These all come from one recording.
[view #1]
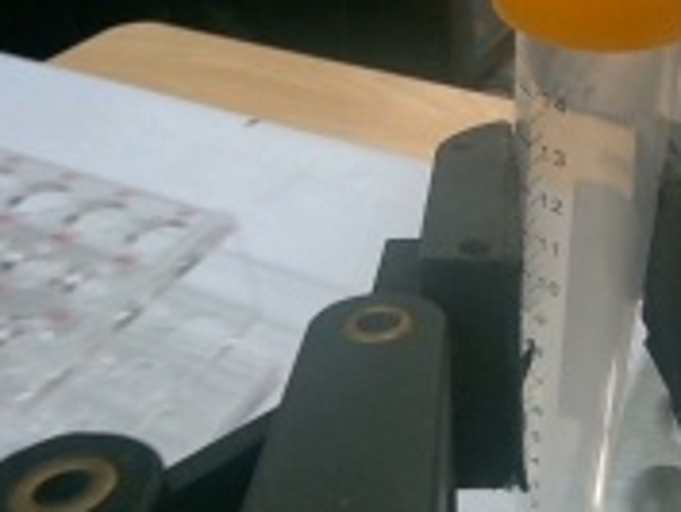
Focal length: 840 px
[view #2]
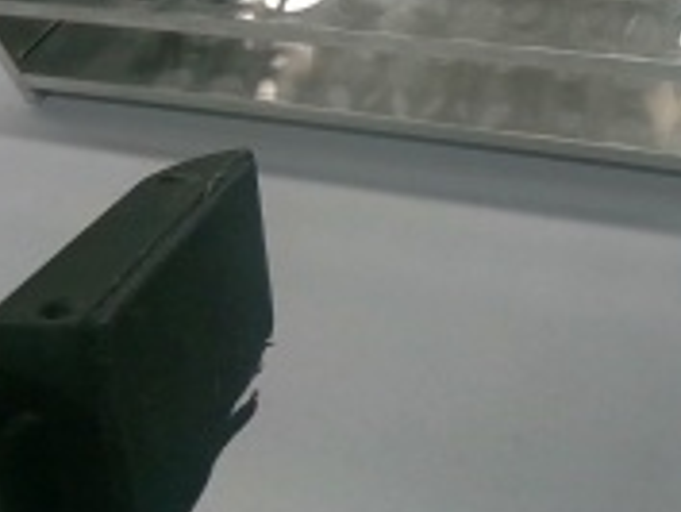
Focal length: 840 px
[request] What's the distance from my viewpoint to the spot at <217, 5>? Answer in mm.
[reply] 244 millimeters
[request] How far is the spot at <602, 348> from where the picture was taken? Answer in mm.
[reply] 197 millimeters
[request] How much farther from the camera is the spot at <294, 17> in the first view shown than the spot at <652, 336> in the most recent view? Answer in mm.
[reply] 1277 millimeters
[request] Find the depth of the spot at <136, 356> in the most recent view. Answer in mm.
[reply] 76 millimeters
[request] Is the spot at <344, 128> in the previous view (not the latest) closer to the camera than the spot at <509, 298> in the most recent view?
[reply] No
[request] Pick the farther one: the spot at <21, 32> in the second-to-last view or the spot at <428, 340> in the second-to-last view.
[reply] The spot at <21, 32> in the second-to-last view
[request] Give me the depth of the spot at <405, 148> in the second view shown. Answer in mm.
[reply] 258 millimeters
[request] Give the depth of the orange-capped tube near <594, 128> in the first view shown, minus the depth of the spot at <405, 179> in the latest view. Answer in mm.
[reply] -180 millimeters
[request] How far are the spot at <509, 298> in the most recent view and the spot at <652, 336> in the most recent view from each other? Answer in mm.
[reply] 38 millimeters
